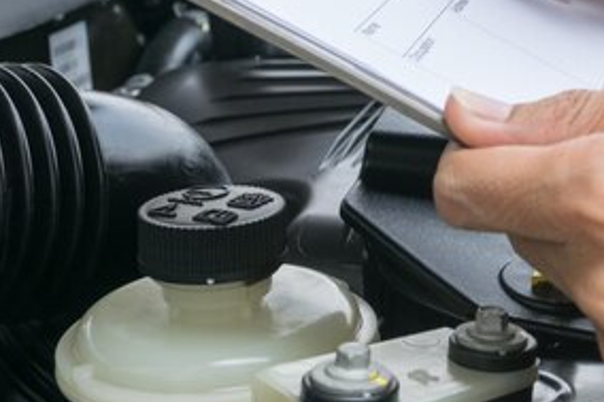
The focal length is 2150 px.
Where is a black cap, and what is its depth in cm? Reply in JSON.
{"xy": [211, 235], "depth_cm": 67.7}
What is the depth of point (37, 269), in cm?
72.2
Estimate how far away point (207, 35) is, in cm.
105.8
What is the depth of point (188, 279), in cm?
67.9
